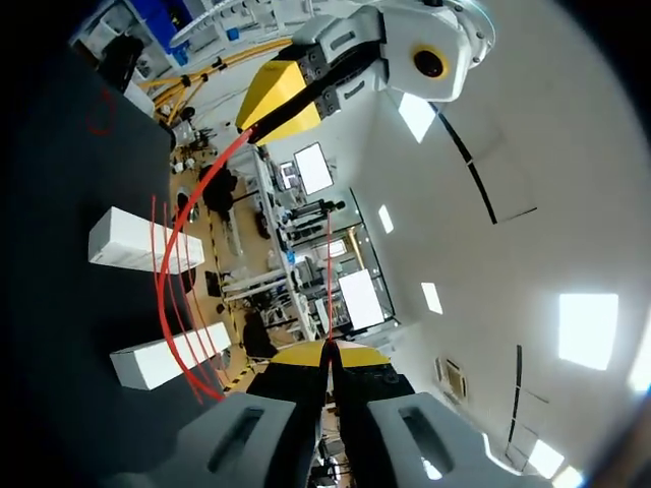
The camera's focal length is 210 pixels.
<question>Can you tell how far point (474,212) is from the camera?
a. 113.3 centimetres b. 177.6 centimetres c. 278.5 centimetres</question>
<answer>b</answer>
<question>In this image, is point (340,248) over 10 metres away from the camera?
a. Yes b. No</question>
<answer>b</answer>
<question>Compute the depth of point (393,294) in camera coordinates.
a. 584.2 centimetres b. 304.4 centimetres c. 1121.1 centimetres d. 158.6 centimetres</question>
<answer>a</answer>
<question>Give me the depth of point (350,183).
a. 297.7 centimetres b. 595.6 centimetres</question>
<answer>b</answer>
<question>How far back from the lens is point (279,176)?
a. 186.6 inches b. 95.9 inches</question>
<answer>b</answer>
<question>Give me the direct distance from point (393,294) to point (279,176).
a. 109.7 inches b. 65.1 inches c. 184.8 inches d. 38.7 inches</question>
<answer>c</answer>
